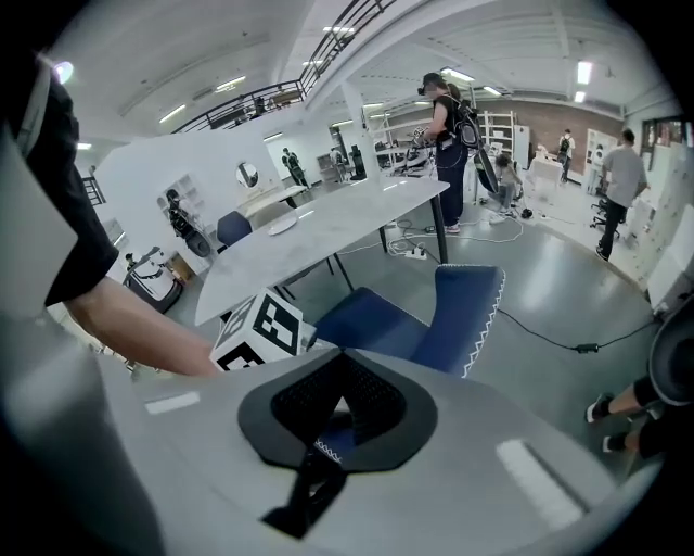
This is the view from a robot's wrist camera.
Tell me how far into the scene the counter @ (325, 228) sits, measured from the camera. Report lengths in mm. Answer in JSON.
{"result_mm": 571}
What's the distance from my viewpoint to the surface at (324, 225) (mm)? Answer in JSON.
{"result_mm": 597}
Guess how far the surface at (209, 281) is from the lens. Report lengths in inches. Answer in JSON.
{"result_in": 22.5}
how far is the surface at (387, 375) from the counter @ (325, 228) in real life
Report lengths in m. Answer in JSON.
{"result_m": 0.549}
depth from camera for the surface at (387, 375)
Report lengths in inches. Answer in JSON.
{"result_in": 2.8}
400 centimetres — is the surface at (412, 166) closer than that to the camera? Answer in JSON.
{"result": true}
